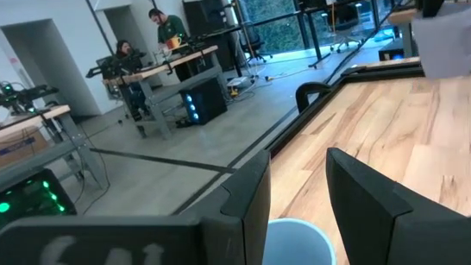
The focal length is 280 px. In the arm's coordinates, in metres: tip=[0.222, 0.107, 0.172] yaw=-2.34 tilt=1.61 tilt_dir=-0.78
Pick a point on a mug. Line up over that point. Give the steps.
Mug: pixel (445, 32)
Going straight down, the gripper lands: below the image
Offset right in the image ~ 0.243 m
Offset up in the image ~ 0.320 m
Image right, in the arm's axes = (cos(yaw), sin(yaw)) = (cos(-2.34), sin(-2.34)) = (-0.696, -0.718)
Image up, in the arm's axes = (-sin(yaw), cos(yaw)) = (0.718, -0.696)
Move = offset right * image right + offset up * image up = 0.243 * (-0.696, -0.718) + 0.320 * (0.718, -0.696) = (0.061, -0.397) m
New position = tip + move = (0.222, 0.107) + (0.061, -0.397) = (0.283, -0.290) m
Length of the move = sqrt(0.061**2 + (-0.397)**2) = 0.402 m
Already lined up (within 0.02 m)? 0.402 >= 0.02, so no
